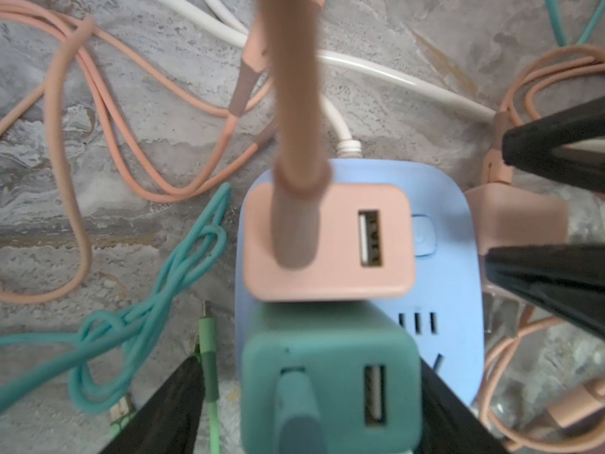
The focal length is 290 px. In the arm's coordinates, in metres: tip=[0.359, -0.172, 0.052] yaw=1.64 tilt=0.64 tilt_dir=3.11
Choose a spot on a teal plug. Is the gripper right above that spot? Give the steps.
Teal plug: at (330, 361)
Spot straight below the gripper: (293, 336)
Offset right in the image ≈ 0.004 m
Offset up in the image ≈ 0.015 m (measured in the arm's xy plane; from this camera angle, the point appears below the landing spot)
Image right, in the arm's axes = (cos(yaw), sin(yaw)) = (cos(1.64), sin(1.64)) = (-0.069, 0.998)
Image up, in the arm's axes = (-sin(yaw), cos(yaw)) = (-0.998, -0.069)
Move = offset right × image right + offset up × image up = 0.004 × (-0.069, 0.998) + 0.015 × (-0.998, -0.069) = (-0.015, 0.003) m
Goal = tip + move = (0.359, -0.172) + (-0.015, 0.003) = (0.344, -0.169) m
Length of the move = √((-0.015)² + 0.003²) = 0.015 m
Lined up (within 0.02 m)? 0.015 < 0.02, so yes
